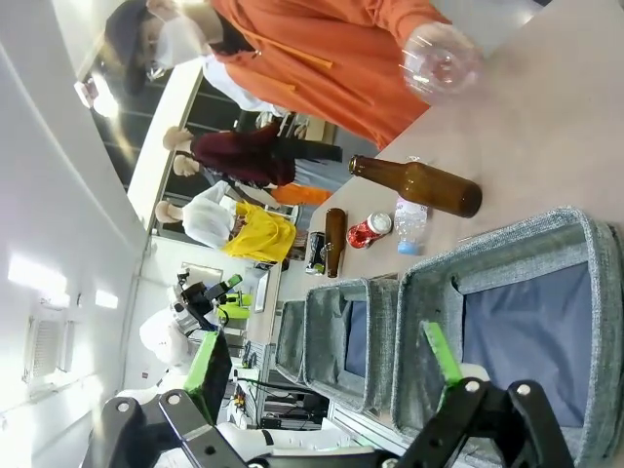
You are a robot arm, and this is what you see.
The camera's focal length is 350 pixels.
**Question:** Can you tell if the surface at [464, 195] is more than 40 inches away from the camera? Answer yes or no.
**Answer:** no

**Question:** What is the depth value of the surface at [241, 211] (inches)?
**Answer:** approx. 100.1 inches

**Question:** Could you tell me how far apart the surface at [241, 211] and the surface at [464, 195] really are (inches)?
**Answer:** approx. 87.8 inches

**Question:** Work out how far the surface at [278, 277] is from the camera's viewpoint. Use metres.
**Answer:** approx. 2.842 metres

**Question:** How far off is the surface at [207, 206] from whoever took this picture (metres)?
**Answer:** approx. 2.511 metres

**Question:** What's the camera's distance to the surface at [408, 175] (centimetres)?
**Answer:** approx. 43.0 centimetres

